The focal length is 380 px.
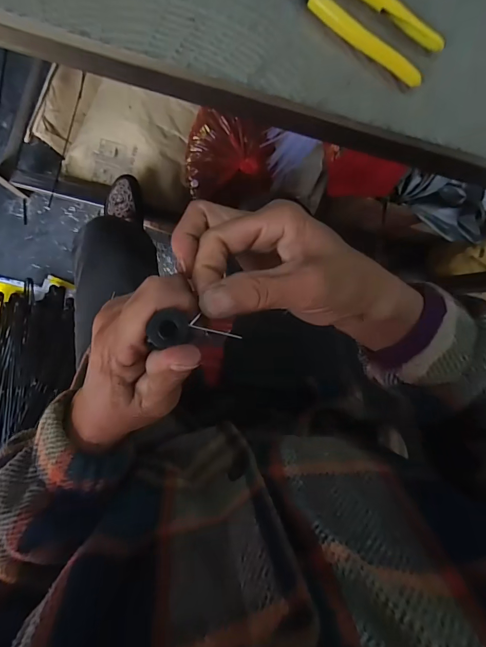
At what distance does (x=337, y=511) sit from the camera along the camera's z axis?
0.236m

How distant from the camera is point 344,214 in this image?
104.3 cm

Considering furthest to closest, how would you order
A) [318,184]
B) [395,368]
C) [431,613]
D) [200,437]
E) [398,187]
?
[318,184] > [398,187] > [200,437] > [395,368] > [431,613]

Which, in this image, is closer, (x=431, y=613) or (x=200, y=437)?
(x=431, y=613)

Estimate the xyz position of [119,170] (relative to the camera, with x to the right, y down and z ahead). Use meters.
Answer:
(-0.317, -0.393, 0.910)

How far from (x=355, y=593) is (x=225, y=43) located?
1.137 feet

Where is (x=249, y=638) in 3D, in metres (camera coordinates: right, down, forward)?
(0.002, 0.130, 0.170)

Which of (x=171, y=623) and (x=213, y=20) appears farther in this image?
(x=213, y=20)

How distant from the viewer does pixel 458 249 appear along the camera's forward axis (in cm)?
103.4

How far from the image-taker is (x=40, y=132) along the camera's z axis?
0.967 meters

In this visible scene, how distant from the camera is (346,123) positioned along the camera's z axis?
296 millimetres

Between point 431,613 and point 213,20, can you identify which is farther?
point 213,20

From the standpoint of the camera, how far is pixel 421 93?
30.1 cm

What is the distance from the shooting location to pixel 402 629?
16.5 cm

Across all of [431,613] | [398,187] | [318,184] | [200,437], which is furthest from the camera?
[318,184]

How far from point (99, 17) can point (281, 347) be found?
36.8cm

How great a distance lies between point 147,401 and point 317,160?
973 millimetres

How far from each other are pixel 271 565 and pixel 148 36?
34.2 cm

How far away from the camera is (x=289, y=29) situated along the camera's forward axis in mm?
276

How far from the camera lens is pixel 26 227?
3.207 ft

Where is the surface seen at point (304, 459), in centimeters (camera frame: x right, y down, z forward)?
(4.1, 9.2, 27.3)

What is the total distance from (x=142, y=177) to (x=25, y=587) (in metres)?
0.885

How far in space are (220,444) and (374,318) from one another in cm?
15.7
